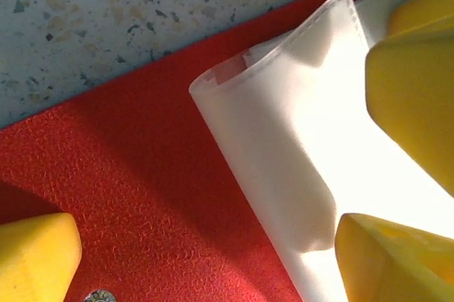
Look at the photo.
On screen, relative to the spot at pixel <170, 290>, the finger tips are higher.
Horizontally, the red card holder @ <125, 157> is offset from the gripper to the left.
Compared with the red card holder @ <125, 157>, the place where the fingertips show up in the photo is lower.
